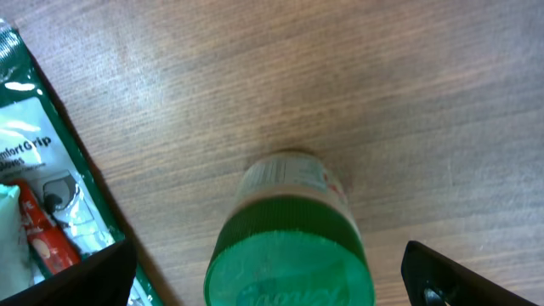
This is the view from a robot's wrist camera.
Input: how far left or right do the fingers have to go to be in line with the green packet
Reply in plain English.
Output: Maybe 14.6 centimeters left.
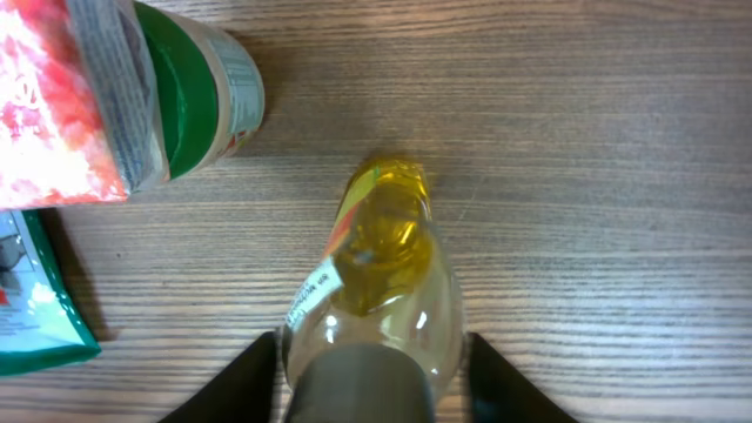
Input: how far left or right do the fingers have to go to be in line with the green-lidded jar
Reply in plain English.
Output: Maybe 5.9 centimeters left.
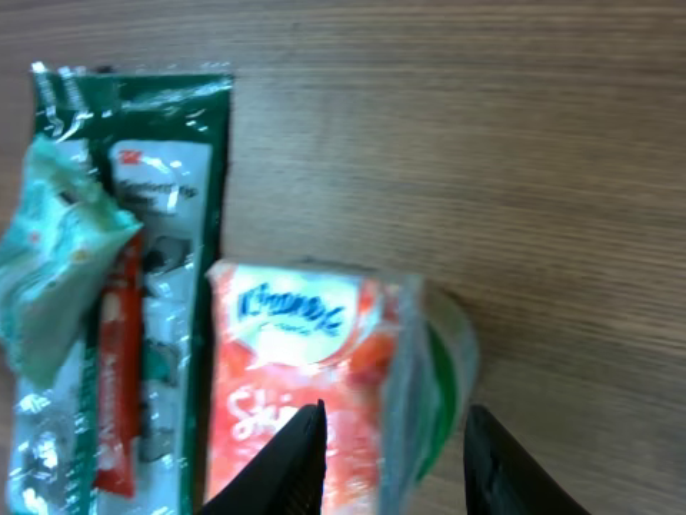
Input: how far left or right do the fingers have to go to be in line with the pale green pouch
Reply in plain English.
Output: Maybe 17.5 centimeters left.
